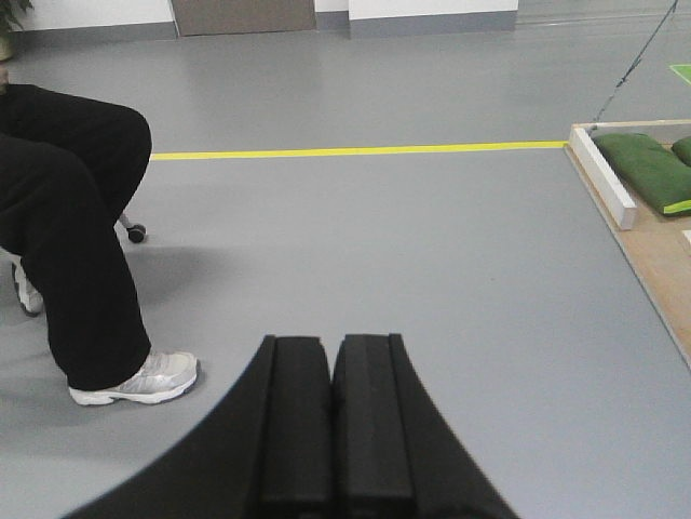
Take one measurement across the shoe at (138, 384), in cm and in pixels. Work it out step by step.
Actual size ≈ 23.4 cm
Edge pixels: (93, 405), (195, 360)
Size in the image = √((195 - 93)² + (405 - 360)²) = 111 px
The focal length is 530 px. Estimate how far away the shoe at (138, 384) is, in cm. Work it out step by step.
Distance from the camera = focal length × actual size / size in the image = 530 × 23.4 / 111 = 111.7 cm
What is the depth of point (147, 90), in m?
2.805
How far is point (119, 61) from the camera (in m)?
3.242
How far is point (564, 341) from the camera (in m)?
1.212
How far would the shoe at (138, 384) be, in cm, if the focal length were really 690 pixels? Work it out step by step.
Distance from the camera = focal length × actual size / size in the image = 690 × 23.4 / 111 = 145.5 cm
